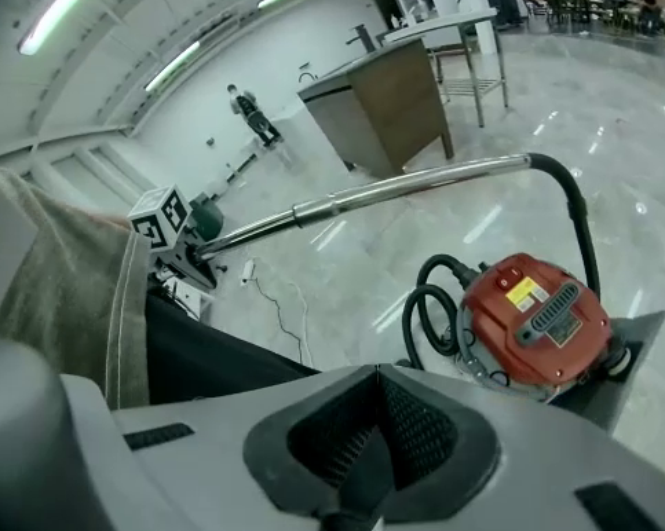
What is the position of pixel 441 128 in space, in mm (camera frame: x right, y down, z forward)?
(603, -816, 977)

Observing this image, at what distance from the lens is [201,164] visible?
434.3 centimetres

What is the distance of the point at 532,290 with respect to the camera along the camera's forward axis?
26.5cm

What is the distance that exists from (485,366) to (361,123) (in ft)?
3.690

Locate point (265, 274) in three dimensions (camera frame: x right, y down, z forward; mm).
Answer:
(-526, 69, 1633)

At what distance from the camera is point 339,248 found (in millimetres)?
1284

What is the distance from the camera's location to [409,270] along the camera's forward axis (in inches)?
36.31

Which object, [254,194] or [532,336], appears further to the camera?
[254,194]

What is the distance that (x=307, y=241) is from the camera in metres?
1.516

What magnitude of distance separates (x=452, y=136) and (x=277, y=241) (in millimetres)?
1621

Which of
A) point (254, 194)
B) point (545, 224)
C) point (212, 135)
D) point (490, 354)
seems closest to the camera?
point (490, 354)

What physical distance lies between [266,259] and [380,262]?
1056 millimetres

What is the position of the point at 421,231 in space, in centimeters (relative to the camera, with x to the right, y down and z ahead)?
(45.0, -17.4, 98.3)

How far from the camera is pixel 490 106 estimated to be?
1.161 meters

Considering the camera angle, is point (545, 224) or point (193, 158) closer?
point (545, 224)

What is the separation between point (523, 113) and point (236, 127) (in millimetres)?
5177

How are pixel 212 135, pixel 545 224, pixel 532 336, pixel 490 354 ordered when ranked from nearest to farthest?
1. pixel 532 336
2. pixel 490 354
3. pixel 545 224
4. pixel 212 135

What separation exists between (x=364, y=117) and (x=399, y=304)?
2.935ft

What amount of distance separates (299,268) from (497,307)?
122.7 centimetres

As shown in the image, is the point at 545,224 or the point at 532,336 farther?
the point at 545,224

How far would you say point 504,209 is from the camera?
75.7cm

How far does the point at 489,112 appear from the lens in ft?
3.740

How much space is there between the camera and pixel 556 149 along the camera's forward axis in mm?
677
